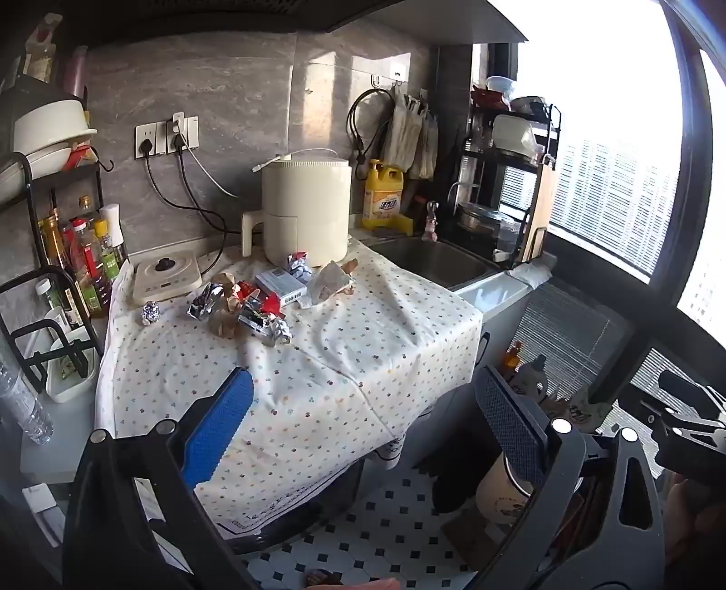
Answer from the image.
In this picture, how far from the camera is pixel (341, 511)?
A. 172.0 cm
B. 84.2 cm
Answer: B. 84.2 cm
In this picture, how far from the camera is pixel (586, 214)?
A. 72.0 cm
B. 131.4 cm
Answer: A. 72.0 cm
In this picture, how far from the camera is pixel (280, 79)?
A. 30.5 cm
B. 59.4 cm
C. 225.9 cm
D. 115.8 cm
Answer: B. 59.4 cm
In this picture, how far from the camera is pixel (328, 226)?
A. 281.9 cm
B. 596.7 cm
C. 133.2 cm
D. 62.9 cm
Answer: D. 62.9 cm
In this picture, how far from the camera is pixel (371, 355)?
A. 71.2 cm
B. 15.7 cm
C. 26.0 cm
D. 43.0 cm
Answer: D. 43.0 cm
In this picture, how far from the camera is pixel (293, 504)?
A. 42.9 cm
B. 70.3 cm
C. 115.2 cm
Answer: A. 42.9 cm
